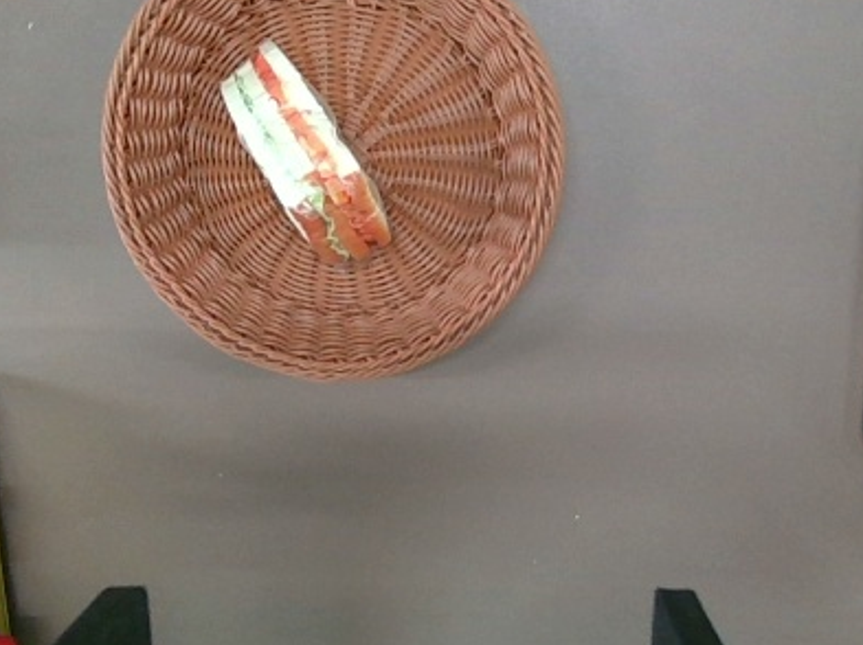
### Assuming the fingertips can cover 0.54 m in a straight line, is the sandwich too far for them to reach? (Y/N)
N

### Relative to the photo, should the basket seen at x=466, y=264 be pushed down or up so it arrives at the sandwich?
up

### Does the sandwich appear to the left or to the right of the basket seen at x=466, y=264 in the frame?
left

